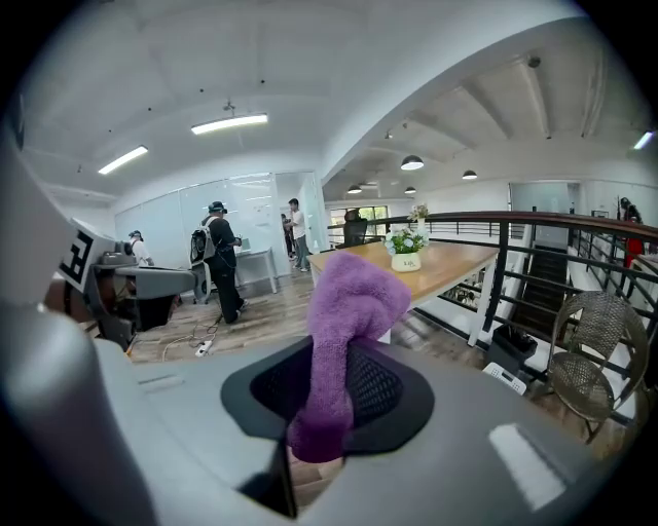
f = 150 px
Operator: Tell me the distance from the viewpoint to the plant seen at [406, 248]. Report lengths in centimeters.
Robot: about 59.9 centimeters
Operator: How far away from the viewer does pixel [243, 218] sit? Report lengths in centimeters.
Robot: about 313.2 centimeters
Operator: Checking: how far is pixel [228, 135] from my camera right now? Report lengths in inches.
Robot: about 103.9 inches
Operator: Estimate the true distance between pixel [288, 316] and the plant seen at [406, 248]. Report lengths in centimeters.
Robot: about 163.2 centimeters
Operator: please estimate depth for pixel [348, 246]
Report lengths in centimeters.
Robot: about 223.7 centimeters
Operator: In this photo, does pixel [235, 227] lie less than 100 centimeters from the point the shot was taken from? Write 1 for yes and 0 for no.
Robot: 0
